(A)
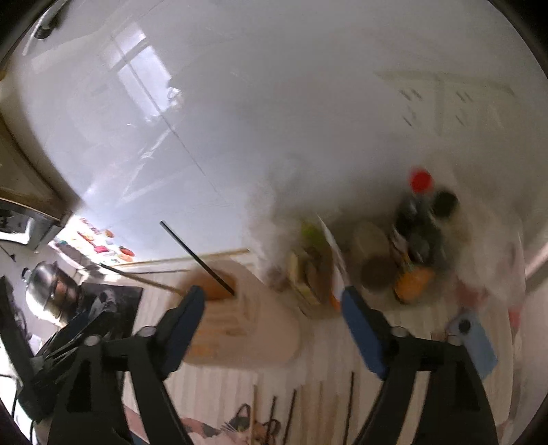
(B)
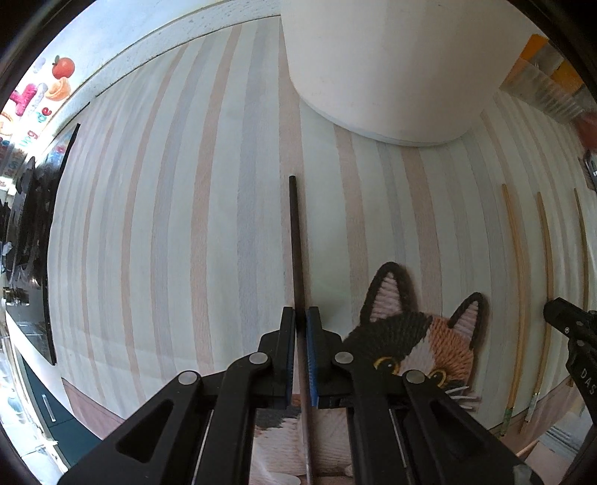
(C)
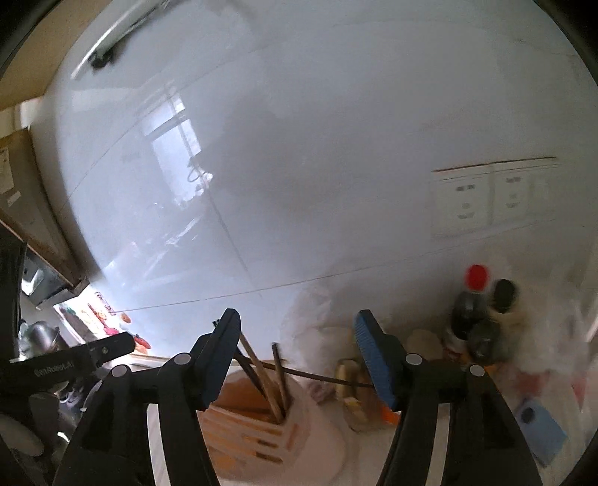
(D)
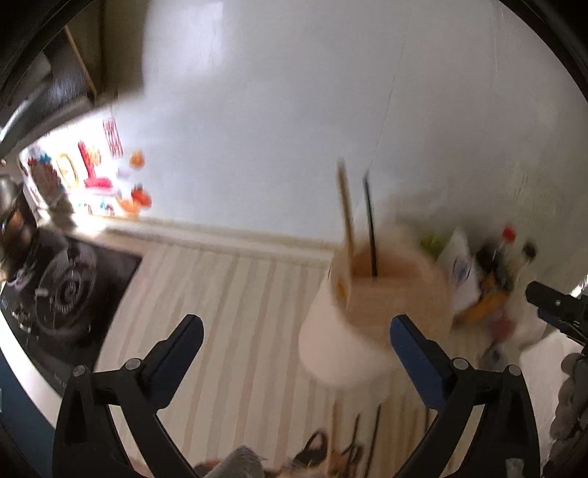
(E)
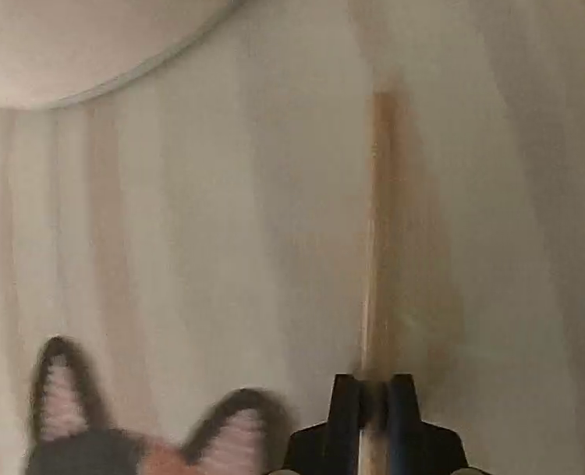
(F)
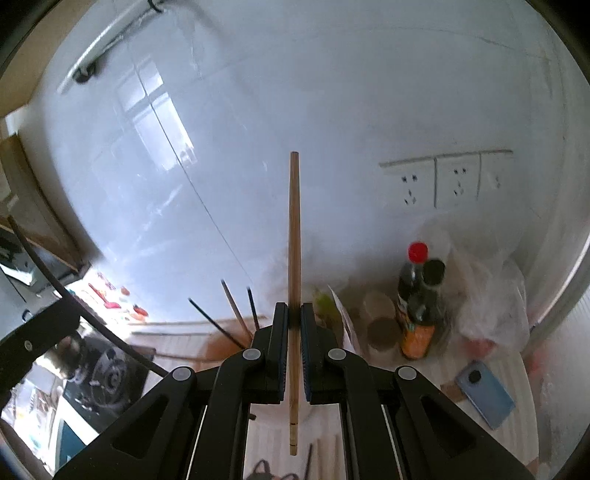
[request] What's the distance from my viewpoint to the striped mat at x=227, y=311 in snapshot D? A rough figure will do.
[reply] Looking through the camera, the striped mat at x=227, y=311 in snapshot D is about 38 centimetres away.
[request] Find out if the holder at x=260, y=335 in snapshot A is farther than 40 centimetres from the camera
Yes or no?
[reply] no
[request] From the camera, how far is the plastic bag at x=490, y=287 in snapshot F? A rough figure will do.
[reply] The plastic bag at x=490, y=287 in snapshot F is at a depth of 26 centimetres.
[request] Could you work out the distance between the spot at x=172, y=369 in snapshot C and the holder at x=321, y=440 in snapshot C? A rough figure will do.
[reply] Measured point to point, the spot at x=172, y=369 in snapshot C and the holder at x=321, y=440 in snapshot C are 21 centimetres apart.
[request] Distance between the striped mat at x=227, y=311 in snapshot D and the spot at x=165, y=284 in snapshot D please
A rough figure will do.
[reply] Measured point to point, the striped mat at x=227, y=311 in snapshot D and the spot at x=165, y=284 in snapshot D are 15 centimetres apart.
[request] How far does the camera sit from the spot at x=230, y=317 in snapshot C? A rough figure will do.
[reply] The spot at x=230, y=317 in snapshot C is at a depth of 10 centimetres.
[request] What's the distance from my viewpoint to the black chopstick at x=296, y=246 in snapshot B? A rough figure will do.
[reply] The black chopstick at x=296, y=246 in snapshot B is at a depth of 13 centimetres.
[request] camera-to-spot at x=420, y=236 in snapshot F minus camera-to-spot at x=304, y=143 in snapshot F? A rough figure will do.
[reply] Measured from the camera, the spot at x=420, y=236 in snapshot F sits behind the spot at x=304, y=143 in snapshot F by 8 centimetres.
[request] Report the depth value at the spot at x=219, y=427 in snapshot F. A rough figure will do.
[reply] The scene depth at the spot at x=219, y=427 in snapshot F is 4 centimetres.
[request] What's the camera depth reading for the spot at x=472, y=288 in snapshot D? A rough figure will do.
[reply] From where the picture was taken, the spot at x=472, y=288 in snapshot D is about 25 centimetres away.
